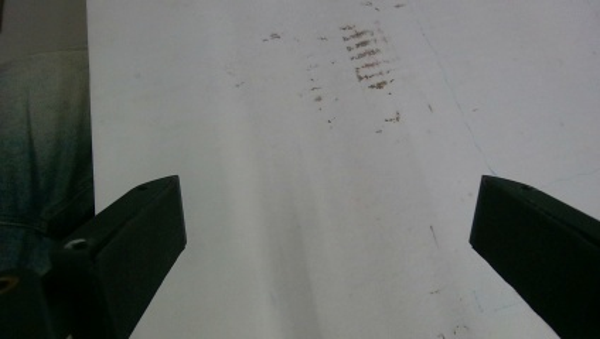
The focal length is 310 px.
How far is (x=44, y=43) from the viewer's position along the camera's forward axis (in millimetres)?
1060

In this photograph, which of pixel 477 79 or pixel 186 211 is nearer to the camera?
pixel 186 211

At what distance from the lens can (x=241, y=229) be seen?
224 millimetres

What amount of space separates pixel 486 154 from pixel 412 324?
0.15 meters

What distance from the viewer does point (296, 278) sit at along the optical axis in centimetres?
21.5

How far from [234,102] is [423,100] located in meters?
0.16

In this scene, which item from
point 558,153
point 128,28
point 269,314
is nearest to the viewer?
point 269,314

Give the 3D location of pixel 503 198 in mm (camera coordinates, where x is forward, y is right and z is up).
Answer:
(83, 55, -8)

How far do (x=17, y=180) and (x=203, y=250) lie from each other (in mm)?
308

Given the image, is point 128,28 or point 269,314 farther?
point 128,28

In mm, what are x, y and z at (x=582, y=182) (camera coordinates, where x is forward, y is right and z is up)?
(246, 228, -11)

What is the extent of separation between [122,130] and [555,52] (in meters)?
0.39

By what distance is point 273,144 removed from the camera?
9.69 inches

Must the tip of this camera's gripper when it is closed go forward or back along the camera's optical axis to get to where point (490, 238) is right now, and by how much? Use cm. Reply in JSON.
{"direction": "back", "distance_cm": 2.4}

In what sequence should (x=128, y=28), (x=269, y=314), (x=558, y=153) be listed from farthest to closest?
1. (x=128, y=28)
2. (x=558, y=153)
3. (x=269, y=314)

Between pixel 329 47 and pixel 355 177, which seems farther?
pixel 329 47

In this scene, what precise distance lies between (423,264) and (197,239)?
0.538 ft

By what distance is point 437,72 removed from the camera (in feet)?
0.90

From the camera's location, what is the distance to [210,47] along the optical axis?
10.75 inches

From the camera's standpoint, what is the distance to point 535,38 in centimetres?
29.1

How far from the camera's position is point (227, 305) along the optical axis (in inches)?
8.19

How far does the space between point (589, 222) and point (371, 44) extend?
0.815 ft

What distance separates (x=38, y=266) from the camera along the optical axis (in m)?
0.34

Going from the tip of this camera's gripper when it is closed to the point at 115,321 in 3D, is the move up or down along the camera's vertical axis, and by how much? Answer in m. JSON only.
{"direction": "down", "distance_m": 0.024}

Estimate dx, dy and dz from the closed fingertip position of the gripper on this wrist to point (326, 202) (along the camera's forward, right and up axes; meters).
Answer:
(0.120, 0.011, -0.019)

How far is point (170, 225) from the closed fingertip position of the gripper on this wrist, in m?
0.05

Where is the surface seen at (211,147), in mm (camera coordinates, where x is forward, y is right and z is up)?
(244, -70, 17)
